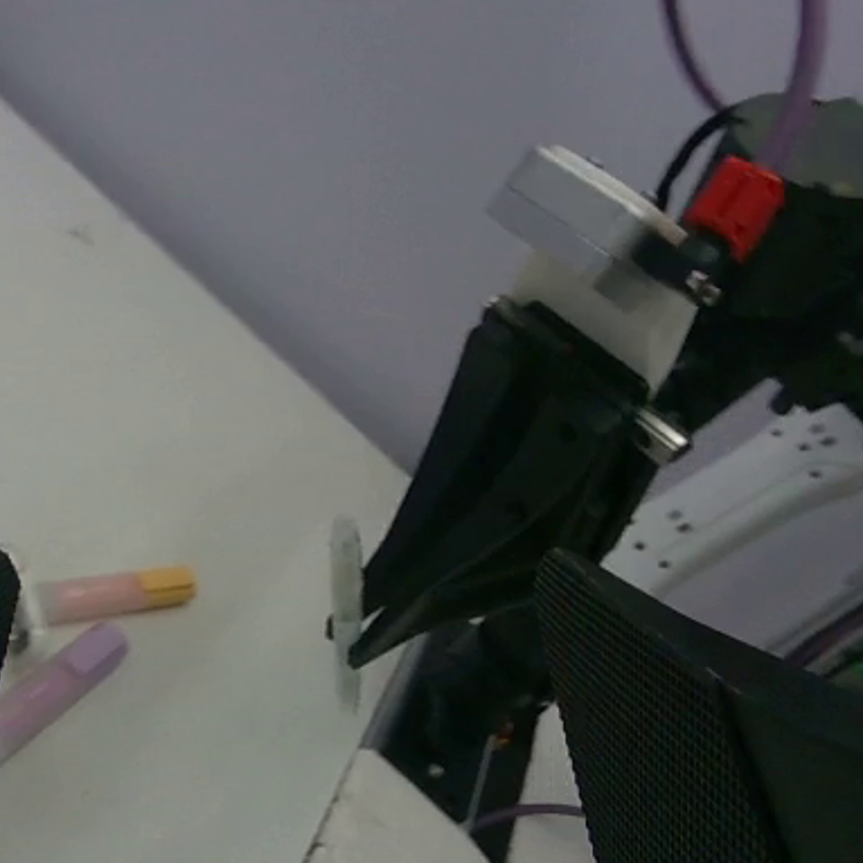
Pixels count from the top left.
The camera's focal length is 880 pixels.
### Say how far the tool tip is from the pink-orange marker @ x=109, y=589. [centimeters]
37.3

